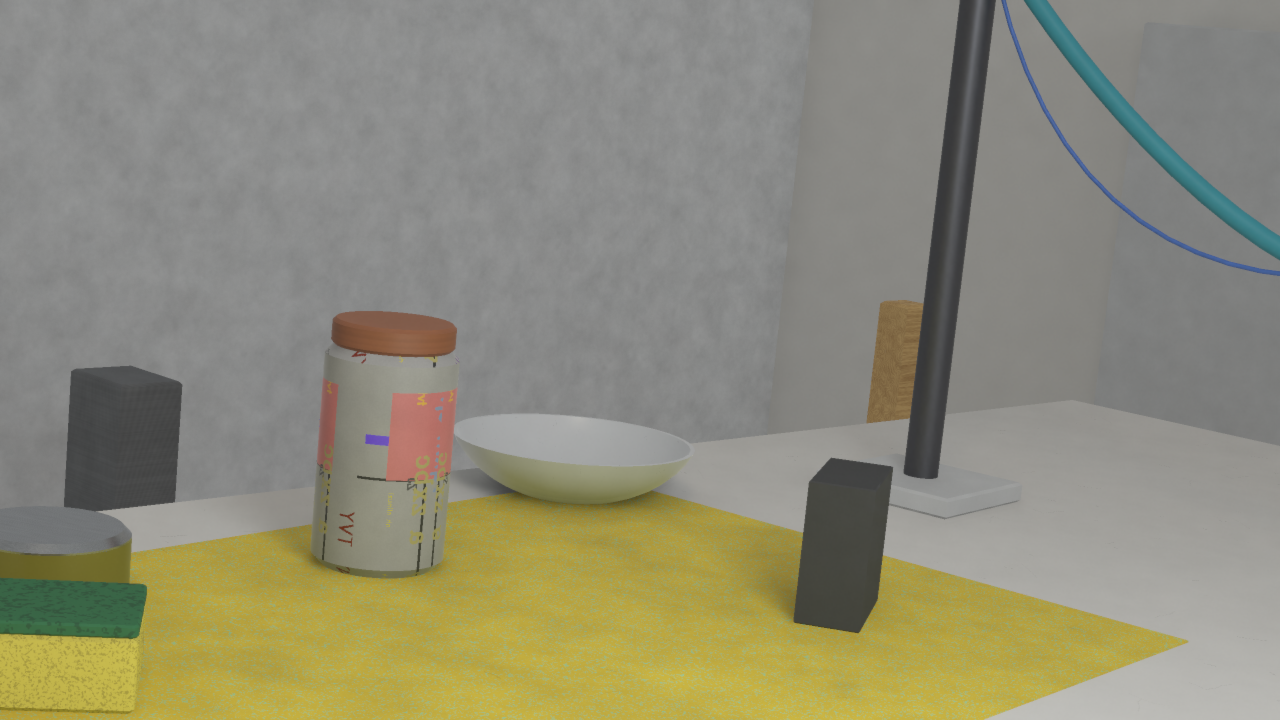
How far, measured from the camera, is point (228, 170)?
3691 millimetres

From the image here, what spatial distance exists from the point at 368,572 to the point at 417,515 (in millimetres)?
42

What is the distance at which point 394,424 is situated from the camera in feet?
3.68

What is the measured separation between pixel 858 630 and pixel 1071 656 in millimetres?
117

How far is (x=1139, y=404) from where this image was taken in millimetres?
3871

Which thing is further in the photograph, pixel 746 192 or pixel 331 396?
pixel 746 192

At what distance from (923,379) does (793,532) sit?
0.20 meters

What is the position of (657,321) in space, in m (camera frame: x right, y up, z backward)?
(0.038, 0.085, -4.492)

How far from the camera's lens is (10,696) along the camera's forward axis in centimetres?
87.7

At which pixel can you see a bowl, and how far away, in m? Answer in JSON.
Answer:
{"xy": [572, 448], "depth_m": 1.464}

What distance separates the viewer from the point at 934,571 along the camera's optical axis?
127.8 cm

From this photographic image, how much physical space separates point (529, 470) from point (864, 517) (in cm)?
28.7

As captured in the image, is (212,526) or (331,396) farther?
(212,526)

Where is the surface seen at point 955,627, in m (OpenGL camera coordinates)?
(0.179, -0.151, -1.155)

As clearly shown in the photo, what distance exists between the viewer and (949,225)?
1463mm

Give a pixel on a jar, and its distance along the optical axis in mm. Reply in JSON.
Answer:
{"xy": [385, 444], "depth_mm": 1122}

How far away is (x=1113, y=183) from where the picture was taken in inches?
160.51

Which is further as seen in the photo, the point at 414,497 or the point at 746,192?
the point at 746,192

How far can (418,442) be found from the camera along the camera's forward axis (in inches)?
44.44
